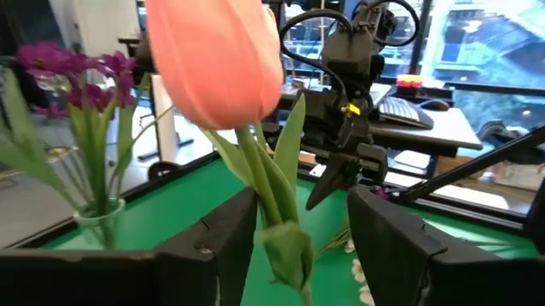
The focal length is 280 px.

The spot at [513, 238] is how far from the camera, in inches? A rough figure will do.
20 in
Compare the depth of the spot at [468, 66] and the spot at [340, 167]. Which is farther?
the spot at [468, 66]
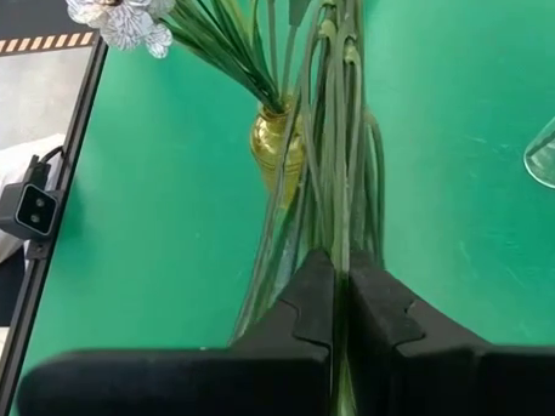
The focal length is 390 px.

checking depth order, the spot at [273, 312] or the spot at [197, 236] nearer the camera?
the spot at [273, 312]
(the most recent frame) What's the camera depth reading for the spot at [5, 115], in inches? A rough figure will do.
68 in
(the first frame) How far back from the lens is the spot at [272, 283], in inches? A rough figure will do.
16 in
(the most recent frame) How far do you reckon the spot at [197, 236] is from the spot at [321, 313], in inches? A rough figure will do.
13 in
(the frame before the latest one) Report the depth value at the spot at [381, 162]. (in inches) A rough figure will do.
13 in
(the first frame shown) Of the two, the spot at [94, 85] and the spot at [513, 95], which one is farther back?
the spot at [513, 95]
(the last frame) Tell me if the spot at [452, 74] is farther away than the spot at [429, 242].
yes
